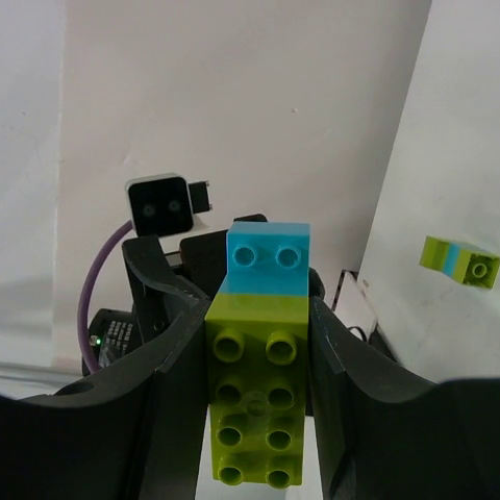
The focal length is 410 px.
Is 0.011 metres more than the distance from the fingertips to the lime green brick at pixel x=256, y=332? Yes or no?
No.

